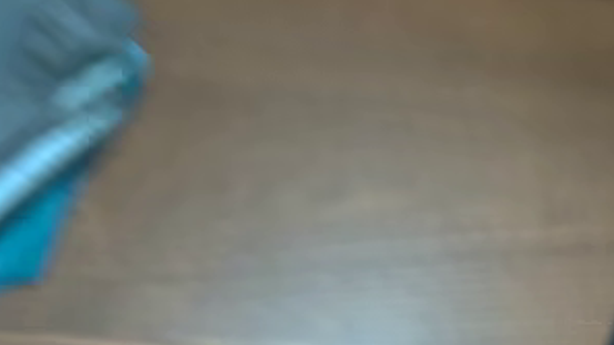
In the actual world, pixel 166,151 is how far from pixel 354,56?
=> 17.8 cm
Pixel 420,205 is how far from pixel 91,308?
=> 24.4 cm
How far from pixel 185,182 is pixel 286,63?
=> 13.6 cm
